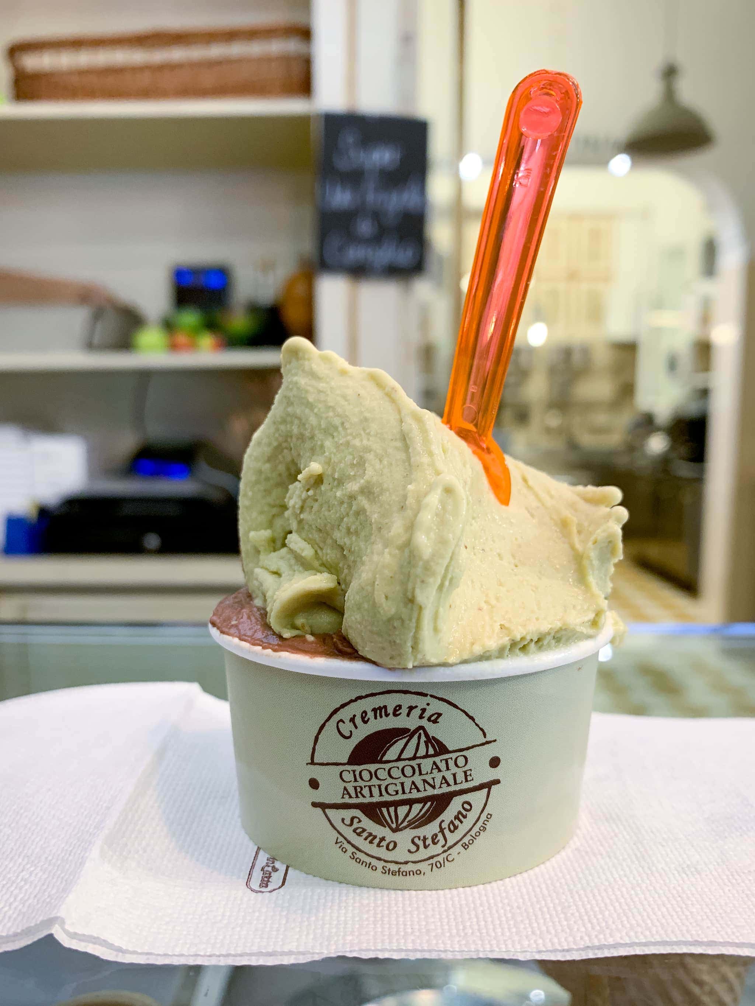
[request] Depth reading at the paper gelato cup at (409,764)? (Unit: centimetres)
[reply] 20.6 centimetres
